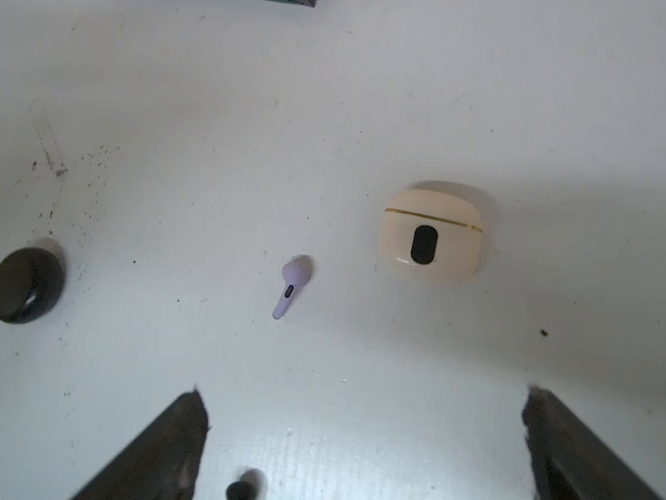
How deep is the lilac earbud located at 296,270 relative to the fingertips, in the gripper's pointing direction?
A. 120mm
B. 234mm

A

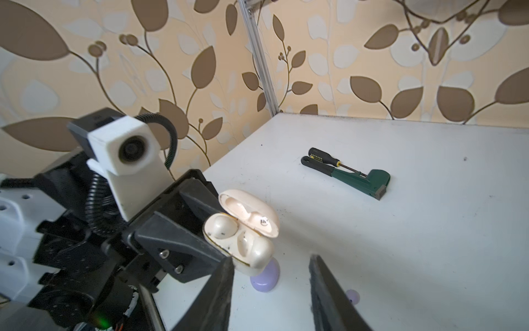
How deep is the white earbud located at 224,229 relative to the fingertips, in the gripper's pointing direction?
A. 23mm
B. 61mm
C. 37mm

C

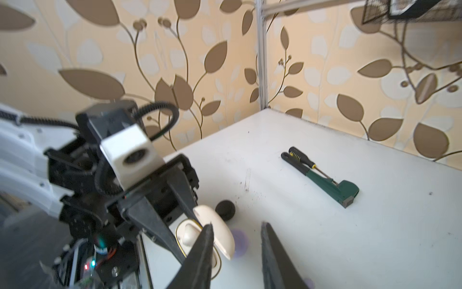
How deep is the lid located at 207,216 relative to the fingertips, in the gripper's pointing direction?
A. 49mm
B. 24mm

A

